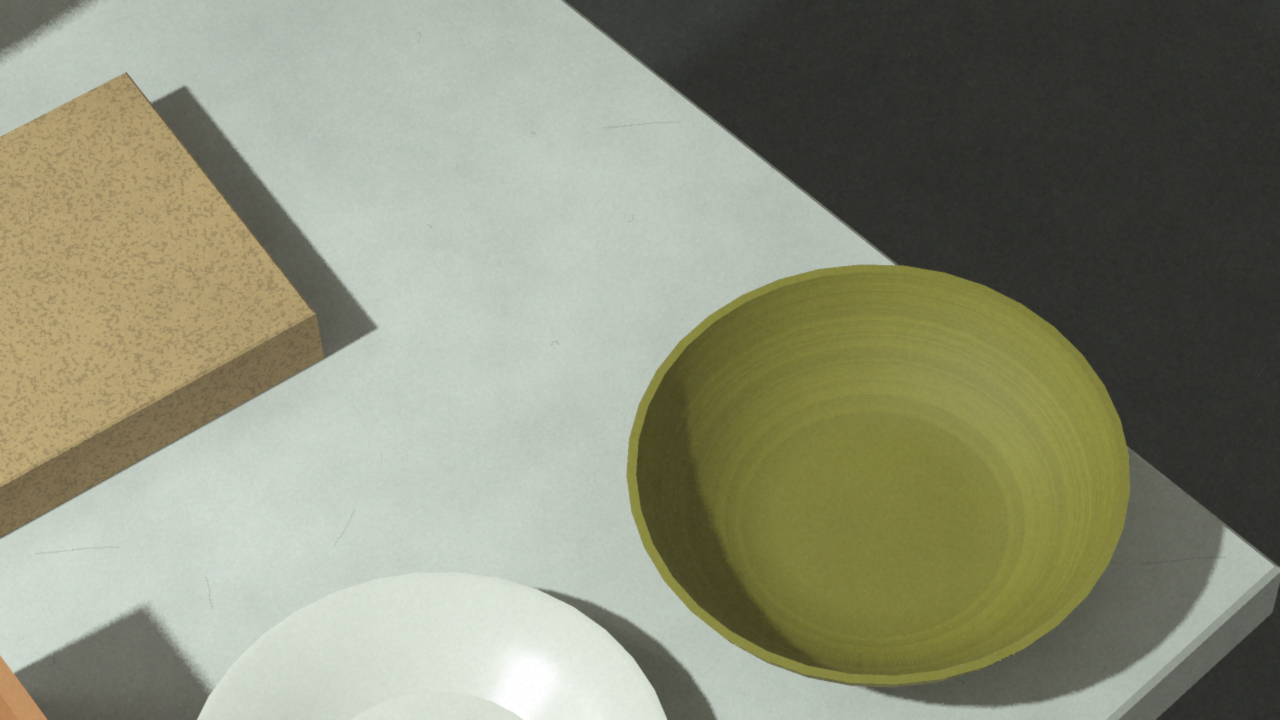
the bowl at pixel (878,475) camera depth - 1.070 m.
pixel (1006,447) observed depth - 1.070 m.
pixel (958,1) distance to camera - 2.261 m.
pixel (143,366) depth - 1.075 m.
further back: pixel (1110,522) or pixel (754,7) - Pixel (754,7).
